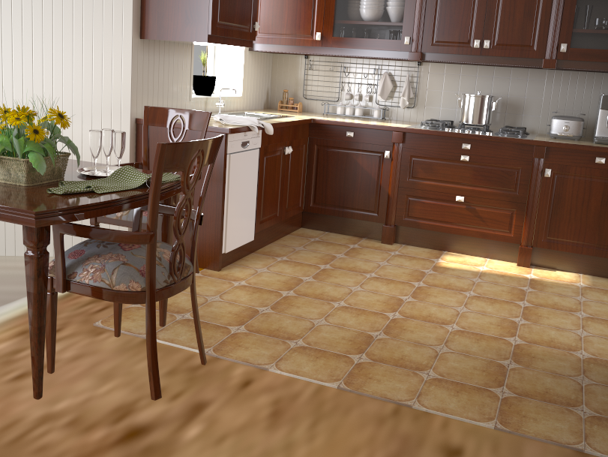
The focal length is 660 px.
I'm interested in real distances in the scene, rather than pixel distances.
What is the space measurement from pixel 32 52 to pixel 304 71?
7.41 ft

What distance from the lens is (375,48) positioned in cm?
453

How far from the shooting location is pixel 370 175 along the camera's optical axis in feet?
15.1

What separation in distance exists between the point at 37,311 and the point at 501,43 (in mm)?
3449

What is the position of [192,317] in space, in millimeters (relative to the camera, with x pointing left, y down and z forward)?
(515, 406, 3058)

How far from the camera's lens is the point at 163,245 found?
2.05 meters

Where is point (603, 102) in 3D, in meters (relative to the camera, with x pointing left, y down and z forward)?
(-1.88, -0.79, 4.17)

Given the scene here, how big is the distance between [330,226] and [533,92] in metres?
1.70

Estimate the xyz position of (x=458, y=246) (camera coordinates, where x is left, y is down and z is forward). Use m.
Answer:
(-1.04, 0.12, 4.50)

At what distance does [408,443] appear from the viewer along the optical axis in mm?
2180

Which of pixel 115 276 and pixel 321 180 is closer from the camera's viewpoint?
pixel 115 276

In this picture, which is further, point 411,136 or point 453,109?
point 453,109

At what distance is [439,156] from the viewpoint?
440cm

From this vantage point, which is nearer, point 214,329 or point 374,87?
point 214,329

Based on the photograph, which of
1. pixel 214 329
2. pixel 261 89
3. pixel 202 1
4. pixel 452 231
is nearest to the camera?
pixel 214 329

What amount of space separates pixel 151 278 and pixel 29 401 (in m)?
0.77

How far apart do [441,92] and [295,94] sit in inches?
45.7

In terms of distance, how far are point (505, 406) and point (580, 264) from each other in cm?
208

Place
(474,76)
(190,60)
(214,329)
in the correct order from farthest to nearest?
(474,76), (190,60), (214,329)

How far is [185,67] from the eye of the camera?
4147 mm

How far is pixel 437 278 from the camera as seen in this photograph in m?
3.92

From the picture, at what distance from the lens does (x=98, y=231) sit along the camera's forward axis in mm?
1811

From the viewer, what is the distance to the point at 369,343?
9.59ft
